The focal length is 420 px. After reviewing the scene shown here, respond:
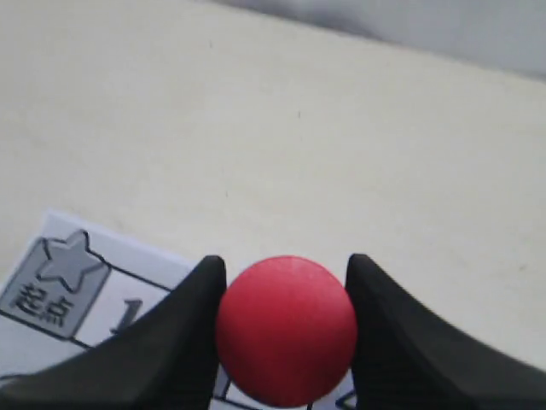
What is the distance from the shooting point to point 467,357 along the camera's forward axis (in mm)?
67

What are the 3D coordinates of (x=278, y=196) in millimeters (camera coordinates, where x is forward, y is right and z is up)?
(281, 4, -5)

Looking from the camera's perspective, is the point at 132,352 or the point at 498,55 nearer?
the point at 132,352

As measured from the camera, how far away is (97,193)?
0.920 ft

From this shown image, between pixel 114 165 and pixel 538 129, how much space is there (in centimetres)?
30.2

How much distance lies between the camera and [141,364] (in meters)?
0.06

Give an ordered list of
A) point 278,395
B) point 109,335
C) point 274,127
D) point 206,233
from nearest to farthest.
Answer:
point 278,395 → point 109,335 → point 206,233 → point 274,127

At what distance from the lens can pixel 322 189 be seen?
283mm

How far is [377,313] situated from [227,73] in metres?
0.27

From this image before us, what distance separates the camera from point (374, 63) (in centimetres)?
33.2

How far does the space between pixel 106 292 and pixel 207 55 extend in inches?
7.54

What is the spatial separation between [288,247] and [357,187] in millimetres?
64

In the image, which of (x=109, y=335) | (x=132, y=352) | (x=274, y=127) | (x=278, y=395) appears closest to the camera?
(x=132, y=352)

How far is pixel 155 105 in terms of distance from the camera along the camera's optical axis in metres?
0.31

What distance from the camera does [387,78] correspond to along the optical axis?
32.6cm

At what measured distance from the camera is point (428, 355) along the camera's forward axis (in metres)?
0.07

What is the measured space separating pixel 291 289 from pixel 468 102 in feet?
0.89

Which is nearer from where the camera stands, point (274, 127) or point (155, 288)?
point (155, 288)

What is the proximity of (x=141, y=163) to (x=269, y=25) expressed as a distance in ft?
0.52

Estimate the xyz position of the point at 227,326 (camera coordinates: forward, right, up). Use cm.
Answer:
(9.9, -1.0, -3.2)

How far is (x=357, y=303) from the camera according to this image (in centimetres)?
10.4

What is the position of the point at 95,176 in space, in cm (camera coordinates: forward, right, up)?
(28.6, -11.9, 0.8)

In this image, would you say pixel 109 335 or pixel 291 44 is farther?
pixel 291 44
